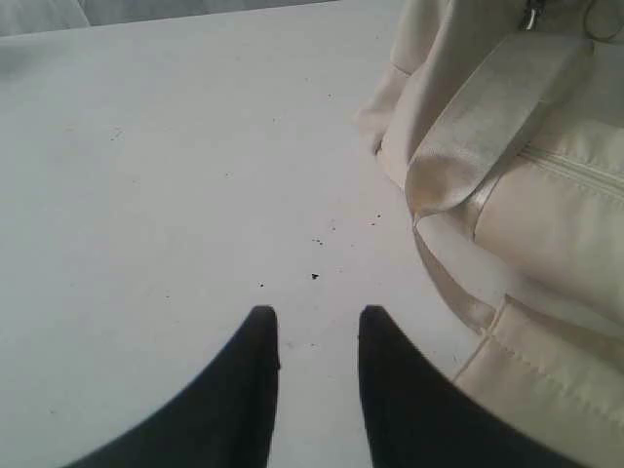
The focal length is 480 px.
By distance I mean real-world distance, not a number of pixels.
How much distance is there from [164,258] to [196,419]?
0.887ft

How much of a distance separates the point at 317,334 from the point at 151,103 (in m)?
0.348

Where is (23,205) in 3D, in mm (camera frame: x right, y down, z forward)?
(-234, -6, 395)

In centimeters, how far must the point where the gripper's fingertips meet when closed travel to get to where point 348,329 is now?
15.2

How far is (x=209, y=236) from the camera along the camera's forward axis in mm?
340

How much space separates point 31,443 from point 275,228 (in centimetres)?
18.2

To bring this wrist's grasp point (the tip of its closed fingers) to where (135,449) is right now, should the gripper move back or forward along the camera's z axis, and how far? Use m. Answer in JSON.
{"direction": "back", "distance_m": 0.057}

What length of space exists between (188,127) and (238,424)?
421 mm

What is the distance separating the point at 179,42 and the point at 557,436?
1.985 feet

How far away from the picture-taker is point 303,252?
316 mm

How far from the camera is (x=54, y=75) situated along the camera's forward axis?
0.599 metres

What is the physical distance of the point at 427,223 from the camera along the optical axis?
12.13 inches

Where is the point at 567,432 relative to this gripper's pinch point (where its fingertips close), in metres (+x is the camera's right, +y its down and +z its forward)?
(0.108, 0.062, 0.087)

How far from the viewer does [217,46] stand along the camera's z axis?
610 mm

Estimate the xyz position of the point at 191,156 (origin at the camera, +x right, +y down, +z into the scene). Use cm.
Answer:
(-10.5, -4.9, 42.2)

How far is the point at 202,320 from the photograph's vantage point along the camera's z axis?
0.935 ft

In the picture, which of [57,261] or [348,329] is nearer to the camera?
[348,329]

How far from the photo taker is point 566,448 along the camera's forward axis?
203mm

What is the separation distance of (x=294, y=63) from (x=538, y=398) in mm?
422

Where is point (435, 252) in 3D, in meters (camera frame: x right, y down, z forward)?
(0.077, 0.025, 0.295)

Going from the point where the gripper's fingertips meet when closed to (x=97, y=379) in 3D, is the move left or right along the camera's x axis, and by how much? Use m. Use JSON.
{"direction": "left", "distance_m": 0.118}

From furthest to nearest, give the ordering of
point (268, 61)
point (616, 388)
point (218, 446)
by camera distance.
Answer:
point (268, 61), point (616, 388), point (218, 446)

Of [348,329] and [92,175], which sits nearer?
[348,329]

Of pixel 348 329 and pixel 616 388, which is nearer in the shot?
pixel 616 388

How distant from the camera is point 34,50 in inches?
26.76

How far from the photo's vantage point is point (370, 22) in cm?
60.7

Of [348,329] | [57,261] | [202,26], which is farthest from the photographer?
[202,26]
